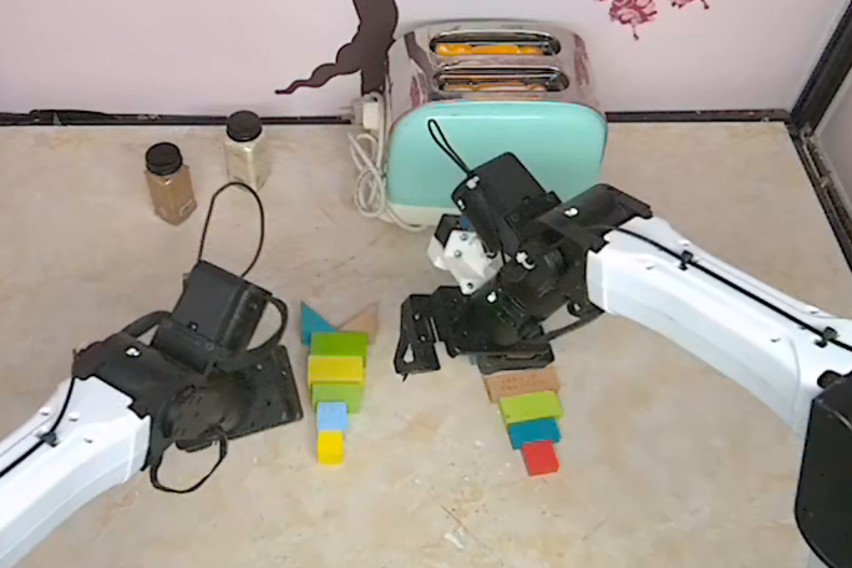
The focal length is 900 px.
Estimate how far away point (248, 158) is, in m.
1.11
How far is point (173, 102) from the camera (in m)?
1.28
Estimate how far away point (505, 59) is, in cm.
103.7
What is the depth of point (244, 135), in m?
1.10
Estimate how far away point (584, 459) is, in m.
0.93
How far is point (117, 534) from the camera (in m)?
0.89
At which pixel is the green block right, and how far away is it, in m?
(513, 406), 0.960 m
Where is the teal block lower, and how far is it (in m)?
(523, 432), 0.943 m
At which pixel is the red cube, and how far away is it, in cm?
(541, 459), 92.7 cm
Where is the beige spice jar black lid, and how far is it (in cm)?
(247, 141), 109.6 cm
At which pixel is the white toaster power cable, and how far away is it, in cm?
(371, 184), 108.1 cm
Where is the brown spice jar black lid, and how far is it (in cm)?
(175, 203), 109.6 cm
